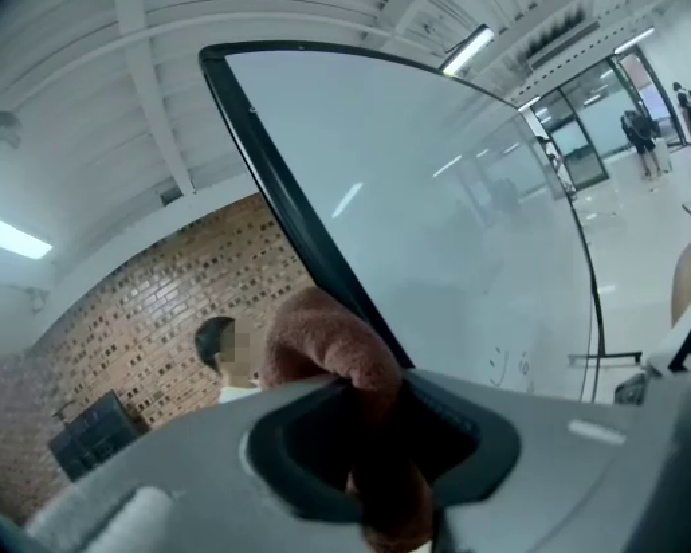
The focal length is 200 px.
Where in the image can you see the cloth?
[333, 353]

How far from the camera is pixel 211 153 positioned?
138.1cm

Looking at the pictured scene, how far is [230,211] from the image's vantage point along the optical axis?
1496 millimetres

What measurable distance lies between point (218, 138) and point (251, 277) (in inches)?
43.96

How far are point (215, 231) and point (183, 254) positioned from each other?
290 millimetres

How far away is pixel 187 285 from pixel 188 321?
0.25 meters

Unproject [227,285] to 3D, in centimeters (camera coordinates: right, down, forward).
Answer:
(-85.8, 6.3, 139.7)

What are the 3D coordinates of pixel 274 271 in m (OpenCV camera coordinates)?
(-0.546, -0.035, 1.541)

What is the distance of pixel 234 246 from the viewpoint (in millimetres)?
1461

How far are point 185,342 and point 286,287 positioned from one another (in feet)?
2.72

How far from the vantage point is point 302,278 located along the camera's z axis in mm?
1613

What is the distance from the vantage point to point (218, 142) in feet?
4.36

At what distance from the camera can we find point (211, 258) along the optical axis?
1.39m

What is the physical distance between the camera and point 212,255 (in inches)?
54.75

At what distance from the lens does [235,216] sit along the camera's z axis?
150.3 cm
